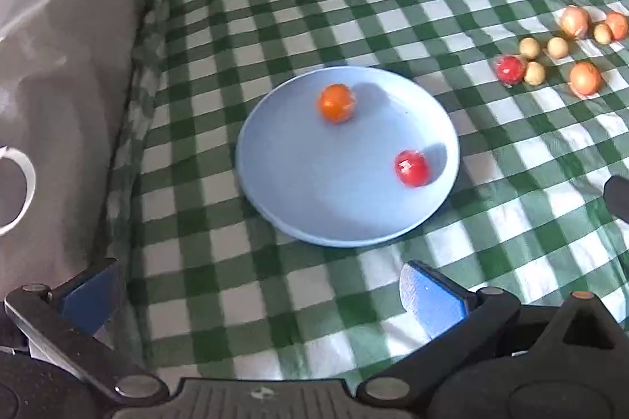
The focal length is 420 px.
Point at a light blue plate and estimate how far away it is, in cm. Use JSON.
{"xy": [312, 202], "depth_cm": 36.4}
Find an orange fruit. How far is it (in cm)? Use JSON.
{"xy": [336, 103], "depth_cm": 39.6}
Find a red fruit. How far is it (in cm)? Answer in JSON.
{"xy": [413, 168], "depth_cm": 34.5}
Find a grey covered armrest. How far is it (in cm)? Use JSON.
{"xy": [39, 54], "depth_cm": 33.9}
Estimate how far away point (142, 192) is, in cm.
40.7
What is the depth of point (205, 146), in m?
0.429
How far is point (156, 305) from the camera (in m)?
0.330
